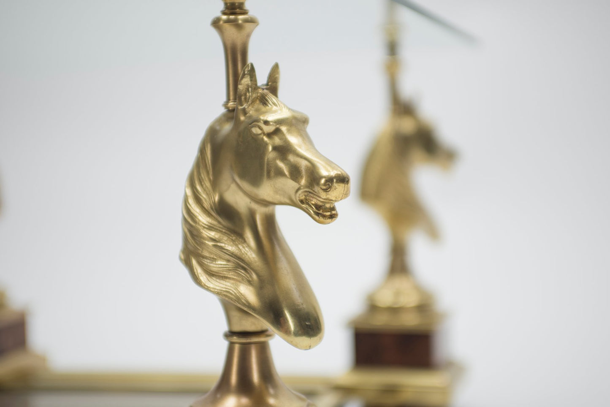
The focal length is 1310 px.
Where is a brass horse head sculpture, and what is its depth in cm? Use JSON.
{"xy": [246, 212], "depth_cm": 69.0}
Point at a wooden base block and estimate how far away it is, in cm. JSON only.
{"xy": [397, 349], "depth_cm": 112.5}
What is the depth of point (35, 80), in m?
0.925
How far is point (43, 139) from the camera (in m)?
1.007
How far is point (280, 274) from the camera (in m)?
0.685
